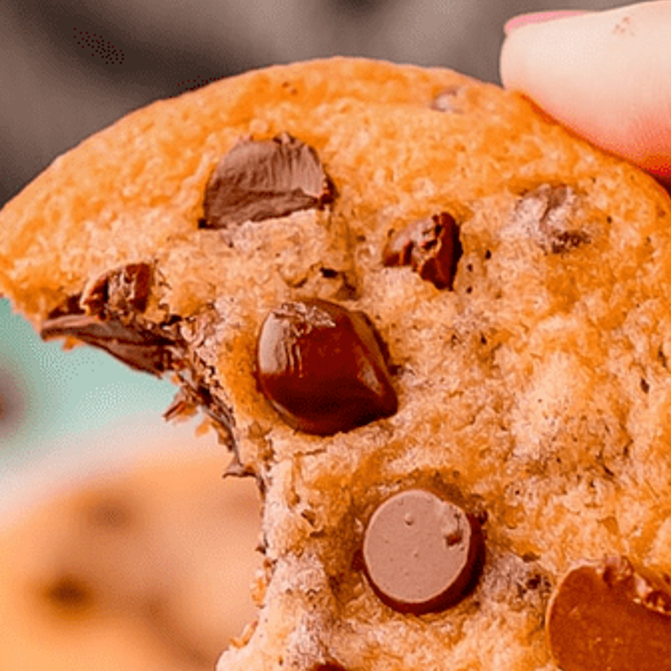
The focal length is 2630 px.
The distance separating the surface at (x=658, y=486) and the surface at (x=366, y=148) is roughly 0.04 m.
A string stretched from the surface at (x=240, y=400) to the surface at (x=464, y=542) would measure 0.02 m.
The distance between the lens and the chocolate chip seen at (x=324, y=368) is 0.20 m.
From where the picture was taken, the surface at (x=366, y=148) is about 0.21 m away.
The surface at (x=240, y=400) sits 0.20 m from the camera.
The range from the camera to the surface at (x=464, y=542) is 0.20 m.
